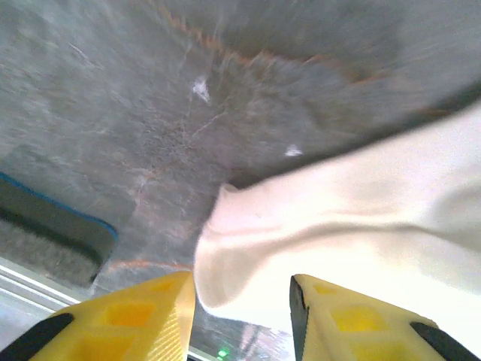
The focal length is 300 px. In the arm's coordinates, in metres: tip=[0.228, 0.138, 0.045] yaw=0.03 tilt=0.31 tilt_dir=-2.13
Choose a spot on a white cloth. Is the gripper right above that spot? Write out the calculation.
White cloth: at (379, 221)
Where the gripper would land: (254, 216)
Gap right in the image ≈ 0.044 m
Gap up in the image ≈ 0.008 m
Image right, in the arm's axes = (cos(yaw), sin(yaw)) = (cos(0.03), sin(0.03)) = (1.000, 0.030)
Image up, in the arm's axes = (-sin(yaw), cos(yaw)) = (-0.030, 1.000)
Move = gap right · image right + gap up · image up = 0.044 · (1.000, 0.030) + 0.008 · (-0.030, 1.000) = (0.044, 0.009) m
New position = tip + move = (0.228, 0.138) + (0.044, 0.009) = (0.272, 0.147) m
Length of the move = √(0.044² + 0.009²) = 0.045 m
Lined up (within 0.02 m)? 0.045 ≥ 0.02, so no
